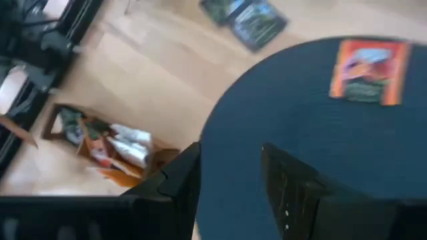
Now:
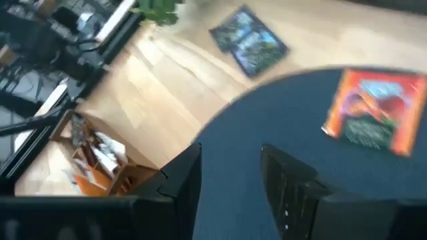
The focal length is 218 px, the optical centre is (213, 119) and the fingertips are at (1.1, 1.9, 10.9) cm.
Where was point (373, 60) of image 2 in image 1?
[366, 30]
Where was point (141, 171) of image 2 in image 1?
[169, 154]
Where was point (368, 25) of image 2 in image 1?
out of view
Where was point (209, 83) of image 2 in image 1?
[211, 59]
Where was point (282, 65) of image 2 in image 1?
[283, 37]
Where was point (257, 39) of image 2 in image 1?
[254, 11]
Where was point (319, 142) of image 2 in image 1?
[325, 104]
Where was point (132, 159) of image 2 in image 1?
[157, 144]
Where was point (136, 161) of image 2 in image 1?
[160, 146]
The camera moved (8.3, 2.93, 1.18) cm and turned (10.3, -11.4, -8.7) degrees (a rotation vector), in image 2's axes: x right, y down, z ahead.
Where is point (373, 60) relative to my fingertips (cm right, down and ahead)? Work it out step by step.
In image 1: (366, 30)
Lens distortion: small
With the camera's turn undone = (366, 30) rotated by (-10.3, 11.4, 8.7) degrees = (443, 91)
Parallax in x = 443 - 373 = 70 px
Pixels from centre = 443 - 213 = 230 px
Depth = (focal length × move right - pixels from centre × move ahead) / parallax = (218 × 8.3 - 230 × 1.18) / 70 = (1809.4 - 271.4) / 70 = 1538 / 70 = 22.0 cm
Right of the camera ≈ 16.3 cm
Down from the camera ≈ -6.0 cm
Offset = (right, down, depth) - fingertips = (16.3, -6.0, 22.0) - (1.1, 1.9, 10.9) = (15.2, -7.9, 11.1) cm
Between the fingers? no
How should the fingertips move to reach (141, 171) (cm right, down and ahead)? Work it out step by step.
In image 1: (169, 154)
Lens distortion: small
With the camera's turn undone = (169, 154) rotated by (-10.3, 11.4, 8.7) degrees = (204, 190)
Parallax in x = 204 - 141 = 63 px
Pixels from centre = 204 - 213 = -9 px
Depth = (focal length × move right - pixels from centre × move ahead) / parallax = (218 × 8.3 - (-9) × 1.18) / 63 = (1809.4 - (-10.62)) / 63 = 1820.02 / 63 = 28.9 cm
Right of the camera = (x - centre x) × depth / focal length = (141 - 213) × 28.9 / 218 = -9.5 cm
Down from the camera = (y - centre y) × depth / focal length = (171 - 119) × 28.9 / 218 = 6.9 cm
Offset = (right, down, depth) - fingertips = (-9.5, 6.9, 28.9) - (1.1, 1.9, 10.9) = (-10.6, 5.0, 18.0) cm
Between the fingers? no
